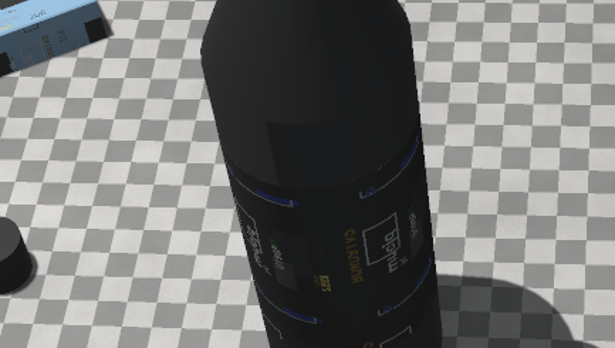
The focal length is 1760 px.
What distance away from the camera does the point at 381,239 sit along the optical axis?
665mm

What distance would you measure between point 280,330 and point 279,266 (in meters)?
0.051

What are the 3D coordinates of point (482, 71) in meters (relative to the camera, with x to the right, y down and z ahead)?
(0.086, -0.050, 0.864)

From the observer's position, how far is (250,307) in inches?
31.07

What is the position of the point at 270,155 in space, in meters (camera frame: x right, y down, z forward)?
(-0.013, -0.007, 0.624)

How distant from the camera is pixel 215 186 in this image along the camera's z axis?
2.747 feet

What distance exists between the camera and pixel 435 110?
33.54 inches

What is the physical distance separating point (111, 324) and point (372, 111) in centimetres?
22.9

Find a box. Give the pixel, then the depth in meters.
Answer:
(3, 3), 0.895 meters

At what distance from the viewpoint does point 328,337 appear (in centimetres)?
70.6

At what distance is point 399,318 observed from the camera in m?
0.708

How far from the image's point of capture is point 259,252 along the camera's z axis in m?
0.683

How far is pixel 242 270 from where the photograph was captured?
803 mm
